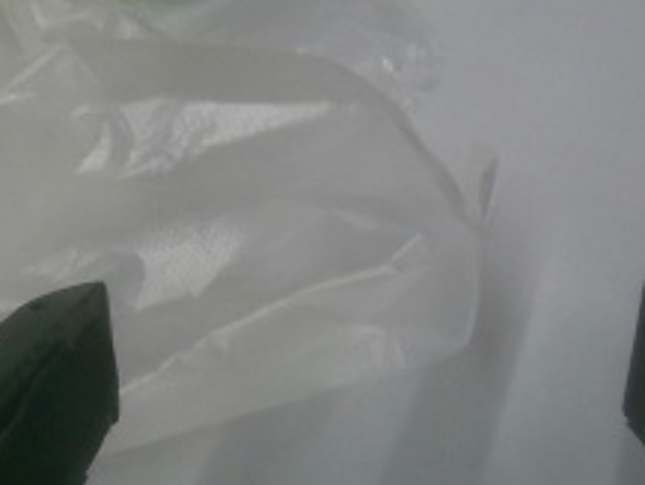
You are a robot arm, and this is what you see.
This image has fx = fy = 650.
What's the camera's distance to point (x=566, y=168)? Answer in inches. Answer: 6.9 in.
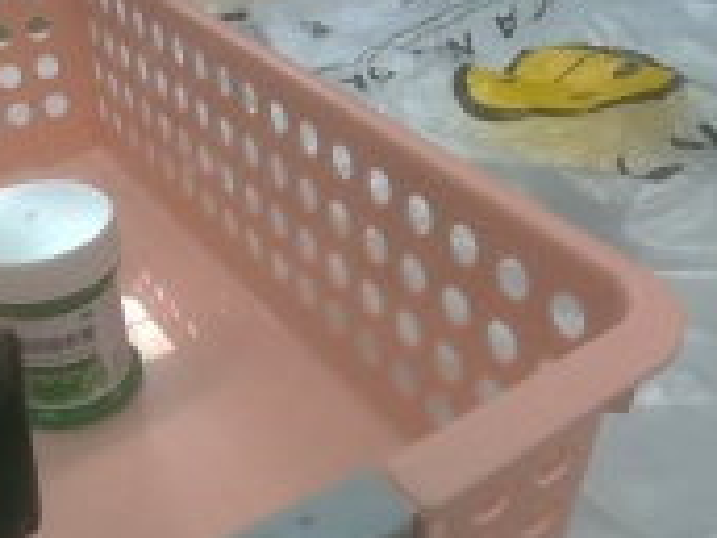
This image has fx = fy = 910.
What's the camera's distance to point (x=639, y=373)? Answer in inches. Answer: 5.5 in.
